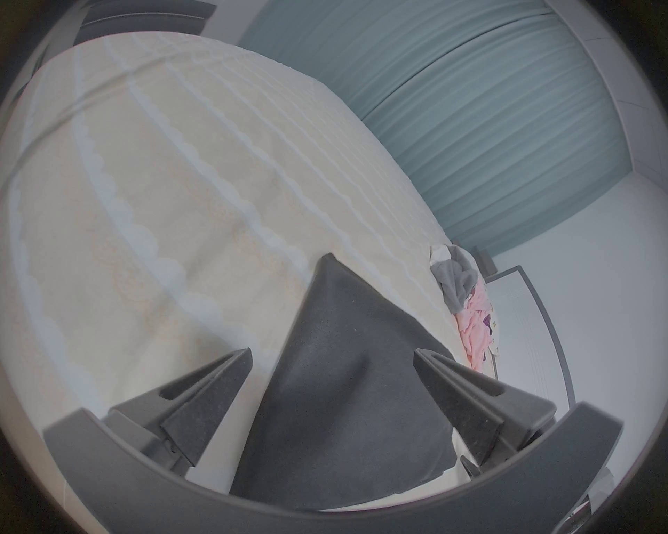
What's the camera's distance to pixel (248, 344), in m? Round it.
about 0.10 meters
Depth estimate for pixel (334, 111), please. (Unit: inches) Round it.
about 22 inches
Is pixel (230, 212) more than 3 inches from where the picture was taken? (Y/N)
Y
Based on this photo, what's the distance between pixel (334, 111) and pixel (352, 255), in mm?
about 676 millimeters
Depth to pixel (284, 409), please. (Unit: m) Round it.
about 0.08 meters
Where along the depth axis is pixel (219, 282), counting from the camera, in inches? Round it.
about 4 inches
